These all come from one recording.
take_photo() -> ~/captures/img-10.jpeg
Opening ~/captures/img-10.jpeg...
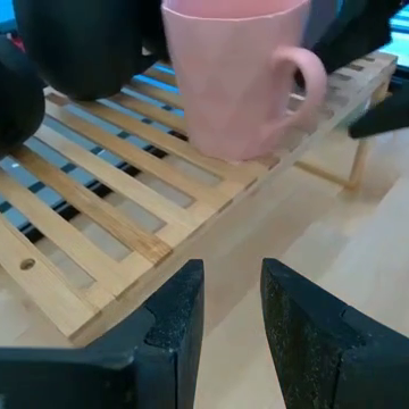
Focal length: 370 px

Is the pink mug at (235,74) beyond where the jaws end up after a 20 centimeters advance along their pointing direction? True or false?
false
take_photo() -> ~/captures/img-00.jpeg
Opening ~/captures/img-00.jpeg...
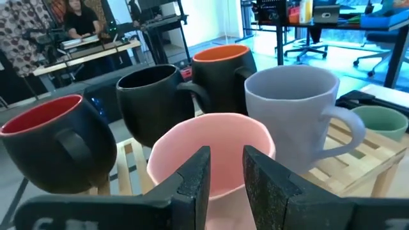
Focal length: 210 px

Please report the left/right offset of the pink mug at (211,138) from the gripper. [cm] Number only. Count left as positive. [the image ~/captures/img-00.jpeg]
0.6
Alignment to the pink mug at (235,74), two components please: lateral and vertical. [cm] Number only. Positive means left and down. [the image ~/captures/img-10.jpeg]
(-1.2, -5.6)
